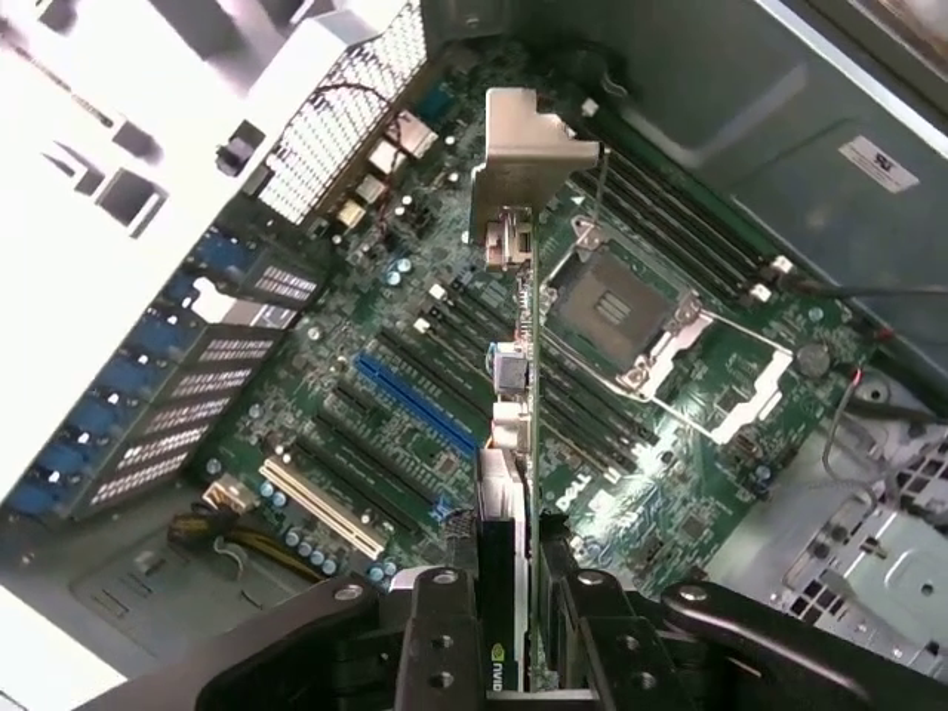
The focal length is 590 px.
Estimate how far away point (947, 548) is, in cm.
27.1
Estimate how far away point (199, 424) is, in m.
0.316
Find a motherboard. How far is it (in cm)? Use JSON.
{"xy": [689, 376], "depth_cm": 34.7}
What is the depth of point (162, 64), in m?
0.353
